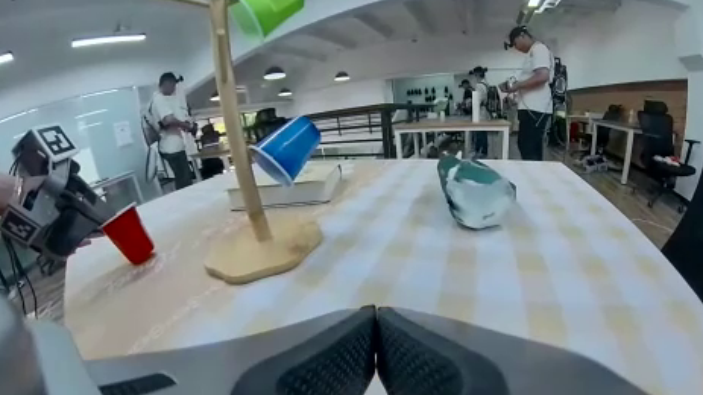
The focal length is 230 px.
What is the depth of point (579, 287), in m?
0.155
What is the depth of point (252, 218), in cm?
27.2
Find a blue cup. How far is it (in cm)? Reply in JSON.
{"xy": [284, 151], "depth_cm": 26.1}
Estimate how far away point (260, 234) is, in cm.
27.9
